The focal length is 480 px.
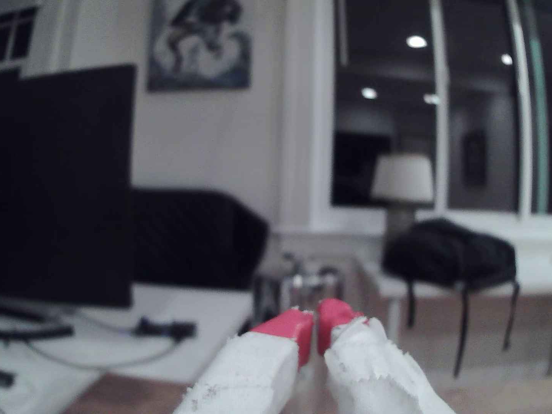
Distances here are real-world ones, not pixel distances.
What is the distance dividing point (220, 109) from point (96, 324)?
1.11 m

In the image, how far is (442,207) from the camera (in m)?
1.68

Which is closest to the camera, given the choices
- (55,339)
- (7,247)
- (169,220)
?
(7,247)

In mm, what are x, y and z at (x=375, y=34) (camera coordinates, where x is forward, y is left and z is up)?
(1648, -374, 656)

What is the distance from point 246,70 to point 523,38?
1.17 metres

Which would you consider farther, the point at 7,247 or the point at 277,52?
the point at 277,52

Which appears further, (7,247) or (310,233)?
(310,233)

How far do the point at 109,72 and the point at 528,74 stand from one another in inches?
65.32

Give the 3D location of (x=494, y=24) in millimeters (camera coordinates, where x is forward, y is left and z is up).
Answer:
(1608, -899, 760)

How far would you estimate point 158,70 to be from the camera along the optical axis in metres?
1.70

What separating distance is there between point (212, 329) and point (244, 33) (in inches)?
48.92

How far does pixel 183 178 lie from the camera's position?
1.72 meters

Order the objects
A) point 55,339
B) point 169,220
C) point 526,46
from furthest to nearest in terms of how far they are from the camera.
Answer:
1. point 526,46
2. point 169,220
3. point 55,339

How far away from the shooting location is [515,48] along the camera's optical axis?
1.61 metres

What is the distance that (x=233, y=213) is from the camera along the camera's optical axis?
1.46 meters

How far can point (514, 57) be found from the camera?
5.289ft

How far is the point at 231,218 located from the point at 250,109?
0.46 m

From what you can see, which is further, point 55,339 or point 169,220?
point 169,220

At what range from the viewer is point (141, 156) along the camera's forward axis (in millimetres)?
1728

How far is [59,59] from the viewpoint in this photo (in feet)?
5.38

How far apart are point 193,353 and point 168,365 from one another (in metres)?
0.06

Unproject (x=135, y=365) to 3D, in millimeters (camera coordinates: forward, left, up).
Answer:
(605, 195, -221)

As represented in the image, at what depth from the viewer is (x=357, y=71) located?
1660 mm
